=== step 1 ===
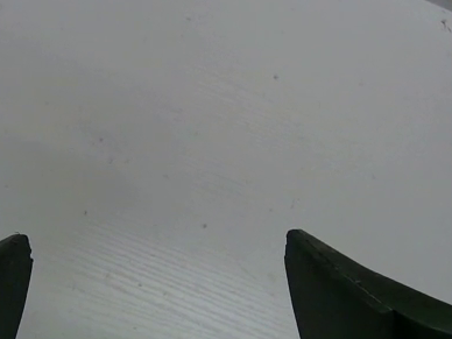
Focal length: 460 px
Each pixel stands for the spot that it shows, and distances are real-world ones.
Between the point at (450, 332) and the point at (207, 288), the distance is 10.4 in.
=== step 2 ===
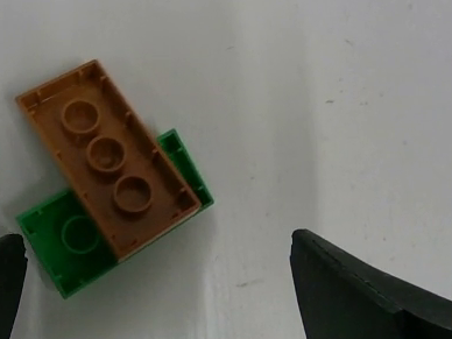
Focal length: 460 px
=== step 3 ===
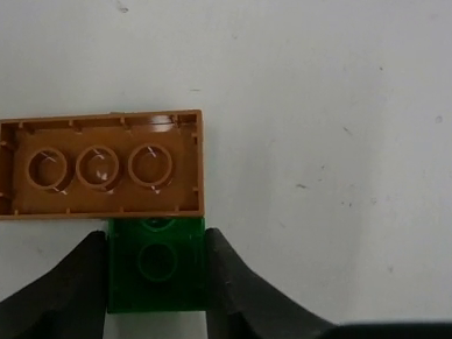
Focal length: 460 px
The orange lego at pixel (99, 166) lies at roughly 5.6 in from the camera.
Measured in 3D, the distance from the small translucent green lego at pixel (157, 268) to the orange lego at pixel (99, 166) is 1.4 in.
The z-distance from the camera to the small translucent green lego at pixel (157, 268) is 5.5 in.
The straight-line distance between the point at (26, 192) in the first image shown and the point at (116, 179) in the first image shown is 2.5 in.
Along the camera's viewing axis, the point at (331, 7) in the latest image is 7.9 in out.
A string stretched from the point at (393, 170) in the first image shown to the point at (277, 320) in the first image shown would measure 6.7 in.
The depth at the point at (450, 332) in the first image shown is 2.8 in.
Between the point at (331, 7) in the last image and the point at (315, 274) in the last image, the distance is 4.4 in.
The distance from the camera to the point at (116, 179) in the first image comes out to 13.1 in.
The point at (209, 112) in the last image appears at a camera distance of 6.8 in.
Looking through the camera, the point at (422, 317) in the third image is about 7.2 in away.
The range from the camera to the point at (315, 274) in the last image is 6.8 in.
